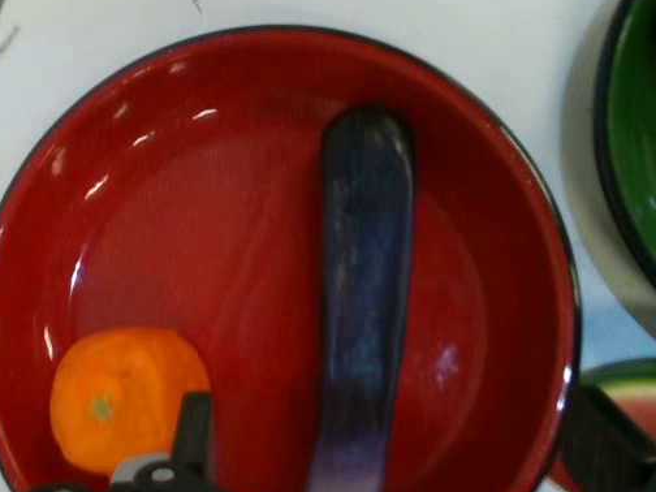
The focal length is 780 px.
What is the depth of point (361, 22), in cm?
36.5
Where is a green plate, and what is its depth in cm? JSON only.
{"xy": [637, 158], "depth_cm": 31.5}
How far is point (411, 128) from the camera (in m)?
0.325
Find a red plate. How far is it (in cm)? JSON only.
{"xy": [212, 210], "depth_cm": 36.1}
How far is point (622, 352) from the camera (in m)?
0.318
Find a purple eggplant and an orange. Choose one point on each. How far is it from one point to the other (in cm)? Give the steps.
Purple eggplant: pixel (363, 288), depth ≈ 30.4 cm
Orange: pixel (111, 404), depth ≈ 30.2 cm
Offset across the image ≈ 10.7 cm
Depth offset = 30.4 - 30.2 = 0.2 cm
Total distance = sqrt(offset across the image^2 + depth offset^2) = sqrt(10.7^2 + 0.2^2) = 10.7 cm
